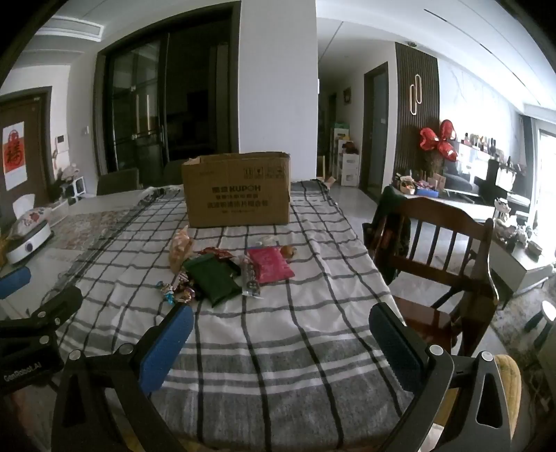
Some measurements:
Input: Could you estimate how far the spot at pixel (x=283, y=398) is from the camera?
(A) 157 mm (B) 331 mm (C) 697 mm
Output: A
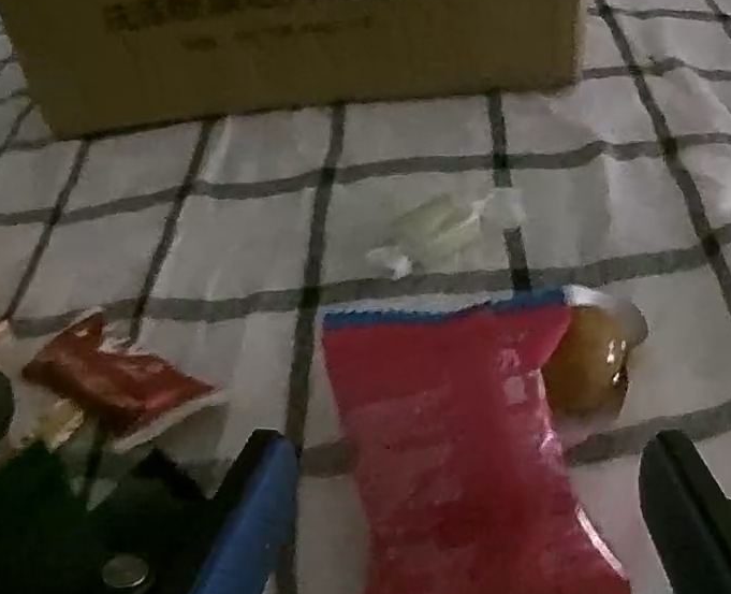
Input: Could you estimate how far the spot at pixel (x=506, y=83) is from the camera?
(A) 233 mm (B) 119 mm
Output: A
